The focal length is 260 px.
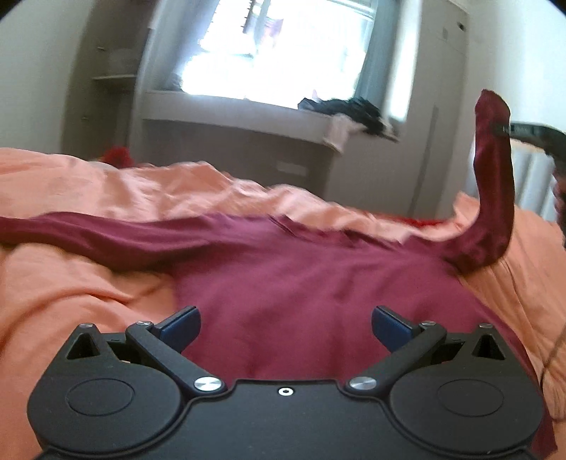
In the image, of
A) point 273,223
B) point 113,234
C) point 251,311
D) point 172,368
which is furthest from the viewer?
point 273,223

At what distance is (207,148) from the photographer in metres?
2.100

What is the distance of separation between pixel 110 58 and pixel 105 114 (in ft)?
1.645

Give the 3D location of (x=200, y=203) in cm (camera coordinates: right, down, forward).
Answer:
(-18.0, -8.9, 51.8)

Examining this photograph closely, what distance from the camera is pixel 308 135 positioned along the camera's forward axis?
1699mm

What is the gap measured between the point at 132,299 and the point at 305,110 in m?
1.719

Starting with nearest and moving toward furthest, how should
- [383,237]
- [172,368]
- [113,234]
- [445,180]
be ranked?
1. [172,368]
2. [113,234]
3. [383,237]
4. [445,180]

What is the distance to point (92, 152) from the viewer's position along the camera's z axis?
1.658 meters

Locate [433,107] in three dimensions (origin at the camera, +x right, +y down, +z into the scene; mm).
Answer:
(1157, -1112, 1676)

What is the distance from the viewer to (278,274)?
329 mm

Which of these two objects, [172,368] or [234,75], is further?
[234,75]

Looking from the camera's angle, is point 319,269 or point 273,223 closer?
point 319,269

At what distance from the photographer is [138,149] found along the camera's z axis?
1.549 m

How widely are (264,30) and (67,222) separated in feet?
9.045

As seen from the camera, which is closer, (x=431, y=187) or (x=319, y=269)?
(x=319, y=269)

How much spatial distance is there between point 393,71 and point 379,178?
107.9cm

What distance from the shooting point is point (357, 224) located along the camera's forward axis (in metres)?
0.610

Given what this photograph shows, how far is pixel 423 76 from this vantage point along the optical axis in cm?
156.9

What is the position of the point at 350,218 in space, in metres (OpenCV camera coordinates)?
(0.149, -0.069, 0.629)

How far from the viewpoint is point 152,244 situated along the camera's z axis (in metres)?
0.315

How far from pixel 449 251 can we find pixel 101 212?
0.654 metres

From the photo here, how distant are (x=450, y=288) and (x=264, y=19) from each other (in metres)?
2.715

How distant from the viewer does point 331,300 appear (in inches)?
10.91
